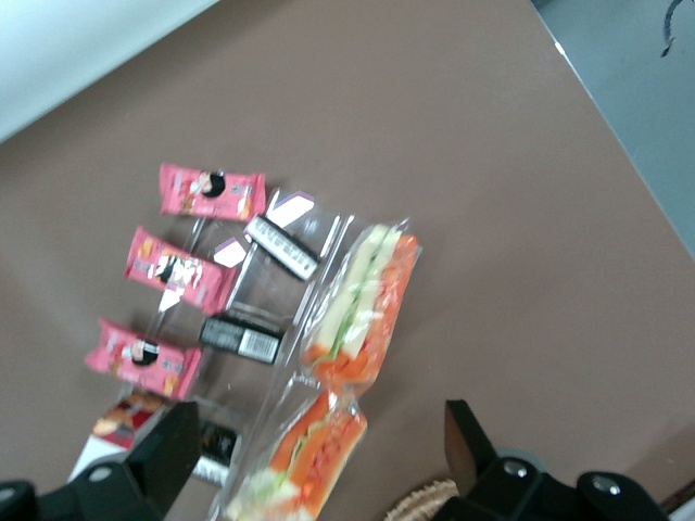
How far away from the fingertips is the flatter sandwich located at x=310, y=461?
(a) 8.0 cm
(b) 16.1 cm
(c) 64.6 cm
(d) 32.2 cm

b

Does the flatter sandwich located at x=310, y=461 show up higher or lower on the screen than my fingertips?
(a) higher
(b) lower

b

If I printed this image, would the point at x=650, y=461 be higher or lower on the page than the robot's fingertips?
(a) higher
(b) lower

b

